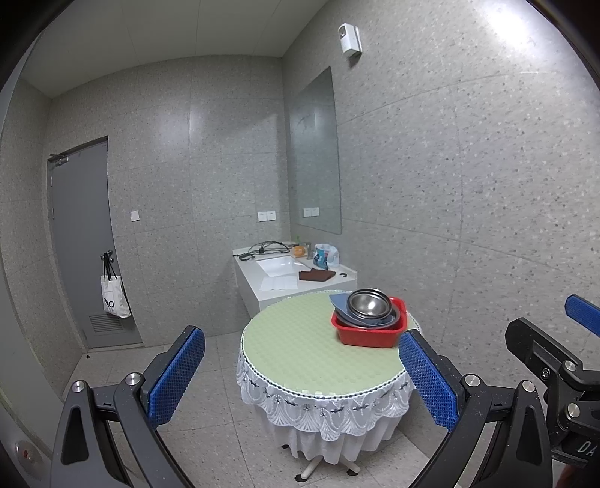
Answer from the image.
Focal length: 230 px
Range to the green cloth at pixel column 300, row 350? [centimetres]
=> ~64 centimeters
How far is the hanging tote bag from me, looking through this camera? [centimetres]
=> ~158 centimeters
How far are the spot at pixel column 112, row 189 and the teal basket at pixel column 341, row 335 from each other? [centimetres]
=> Not found
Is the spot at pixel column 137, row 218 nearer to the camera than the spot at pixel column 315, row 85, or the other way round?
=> The spot at pixel column 315, row 85
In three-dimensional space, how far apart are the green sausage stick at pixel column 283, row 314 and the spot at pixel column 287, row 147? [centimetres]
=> No green sausage stick in this image
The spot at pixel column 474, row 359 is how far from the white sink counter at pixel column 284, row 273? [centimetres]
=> ~119 centimeters
